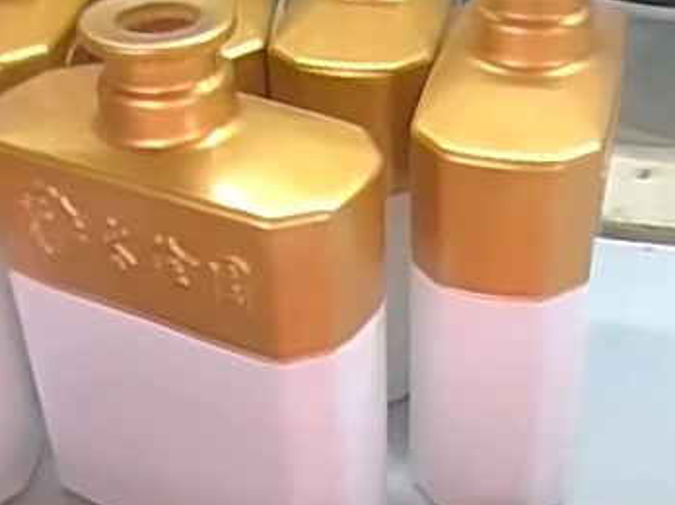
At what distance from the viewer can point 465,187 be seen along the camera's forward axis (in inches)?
11.56

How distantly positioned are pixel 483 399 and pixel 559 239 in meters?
0.059

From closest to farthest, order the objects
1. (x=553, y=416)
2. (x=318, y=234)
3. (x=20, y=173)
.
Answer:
1. (x=318, y=234)
2. (x=20, y=173)
3. (x=553, y=416)

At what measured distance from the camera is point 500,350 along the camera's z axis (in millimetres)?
319

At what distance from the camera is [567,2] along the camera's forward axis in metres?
0.307

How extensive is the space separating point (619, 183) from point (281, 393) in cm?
26.1

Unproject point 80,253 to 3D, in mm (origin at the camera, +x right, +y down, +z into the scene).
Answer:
(-68, 0, 299)

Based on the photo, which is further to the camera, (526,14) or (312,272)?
(526,14)

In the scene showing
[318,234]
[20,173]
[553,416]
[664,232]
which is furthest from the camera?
[664,232]

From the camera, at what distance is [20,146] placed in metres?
0.293

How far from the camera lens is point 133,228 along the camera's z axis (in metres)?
0.285

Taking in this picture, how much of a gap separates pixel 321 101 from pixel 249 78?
2.4 cm

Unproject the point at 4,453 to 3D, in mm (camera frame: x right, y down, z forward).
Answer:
(-105, 63, 358)

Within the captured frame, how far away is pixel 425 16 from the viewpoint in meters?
0.367

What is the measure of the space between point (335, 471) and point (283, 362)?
0.152 ft

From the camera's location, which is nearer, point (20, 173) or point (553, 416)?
point (20, 173)

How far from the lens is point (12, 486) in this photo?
370 mm

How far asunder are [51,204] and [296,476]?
0.098m

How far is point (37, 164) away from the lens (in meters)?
0.293

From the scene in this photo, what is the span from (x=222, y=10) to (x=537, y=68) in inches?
3.65

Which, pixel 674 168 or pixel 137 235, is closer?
pixel 137 235

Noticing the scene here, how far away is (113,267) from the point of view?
29.4 cm

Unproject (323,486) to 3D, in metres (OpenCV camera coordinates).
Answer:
(-0.004, 0.065, 0.314)
